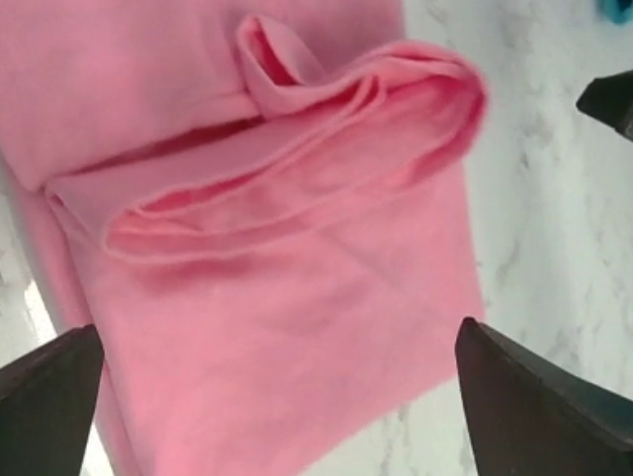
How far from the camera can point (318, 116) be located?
25.6cm

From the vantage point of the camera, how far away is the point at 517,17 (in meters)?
0.42

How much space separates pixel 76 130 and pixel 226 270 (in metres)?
0.08

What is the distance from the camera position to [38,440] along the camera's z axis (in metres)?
0.11

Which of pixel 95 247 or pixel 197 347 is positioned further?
pixel 197 347

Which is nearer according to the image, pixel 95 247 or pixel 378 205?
pixel 95 247

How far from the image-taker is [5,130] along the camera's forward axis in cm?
20.6

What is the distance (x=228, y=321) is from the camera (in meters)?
0.26

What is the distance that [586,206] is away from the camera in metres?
0.49

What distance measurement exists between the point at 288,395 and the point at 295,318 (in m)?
0.03

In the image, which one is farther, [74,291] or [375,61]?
[375,61]

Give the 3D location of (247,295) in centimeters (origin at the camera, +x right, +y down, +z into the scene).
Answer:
(-2.9, 2.4, 26.5)

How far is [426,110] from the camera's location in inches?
11.08

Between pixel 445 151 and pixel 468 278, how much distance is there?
0.294ft

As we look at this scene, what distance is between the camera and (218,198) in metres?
0.23

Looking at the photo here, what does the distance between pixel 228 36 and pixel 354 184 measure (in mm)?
79

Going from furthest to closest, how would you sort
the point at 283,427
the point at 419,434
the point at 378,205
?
the point at 419,434
the point at 378,205
the point at 283,427

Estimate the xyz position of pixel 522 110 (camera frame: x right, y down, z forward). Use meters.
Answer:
(0.134, -0.083, 0.430)

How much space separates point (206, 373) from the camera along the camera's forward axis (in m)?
0.26

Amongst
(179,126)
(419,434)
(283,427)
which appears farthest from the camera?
(419,434)

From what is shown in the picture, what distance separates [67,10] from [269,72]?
0.254 feet

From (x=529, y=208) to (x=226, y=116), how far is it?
0.857 ft

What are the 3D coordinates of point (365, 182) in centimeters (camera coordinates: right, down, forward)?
(2.1, -2.4, 27.7)
